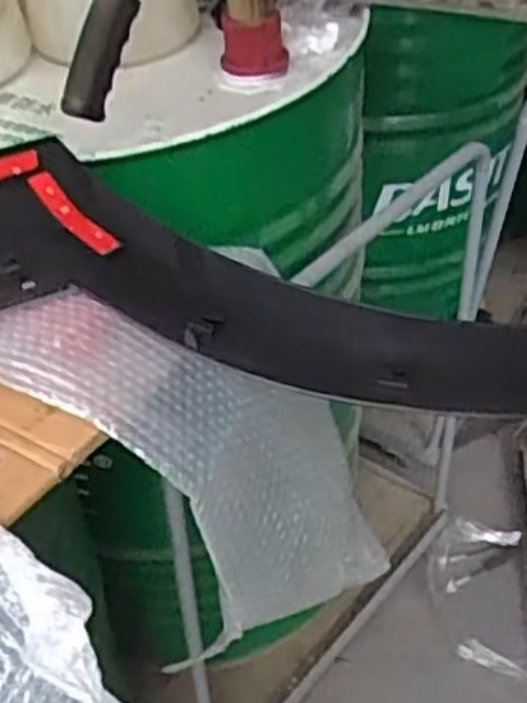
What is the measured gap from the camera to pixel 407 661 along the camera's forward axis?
1.444m

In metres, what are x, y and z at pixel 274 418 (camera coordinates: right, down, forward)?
(0.008, 0.054, 0.687)

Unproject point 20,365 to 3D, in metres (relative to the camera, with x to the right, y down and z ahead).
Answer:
(-0.160, 0.011, 0.589)

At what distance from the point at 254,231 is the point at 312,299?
11.49 inches

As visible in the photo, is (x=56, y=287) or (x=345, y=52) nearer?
(x=56, y=287)

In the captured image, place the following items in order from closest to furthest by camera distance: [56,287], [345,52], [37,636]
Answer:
[37,636] < [56,287] < [345,52]

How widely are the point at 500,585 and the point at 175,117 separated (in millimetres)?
1049

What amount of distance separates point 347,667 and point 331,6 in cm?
98.5

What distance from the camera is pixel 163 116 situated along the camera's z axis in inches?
34.40

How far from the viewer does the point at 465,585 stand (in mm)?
1534

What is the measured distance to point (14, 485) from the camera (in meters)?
0.567

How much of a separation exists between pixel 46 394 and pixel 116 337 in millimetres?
69

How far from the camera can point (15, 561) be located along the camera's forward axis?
0.498 m

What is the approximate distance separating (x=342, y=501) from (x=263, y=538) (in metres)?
0.131

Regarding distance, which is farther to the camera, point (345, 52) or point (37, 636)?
point (345, 52)

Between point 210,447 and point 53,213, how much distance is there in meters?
0.236

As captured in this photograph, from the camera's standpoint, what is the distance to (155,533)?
1137mm

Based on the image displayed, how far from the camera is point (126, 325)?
631 millimetres

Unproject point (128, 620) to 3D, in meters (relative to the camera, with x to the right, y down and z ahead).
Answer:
(-0.195, 0.389, 1.252)

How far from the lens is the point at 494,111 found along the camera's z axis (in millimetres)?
1592

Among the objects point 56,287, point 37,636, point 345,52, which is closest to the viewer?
point 37,636

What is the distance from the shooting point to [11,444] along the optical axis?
0.594 meters
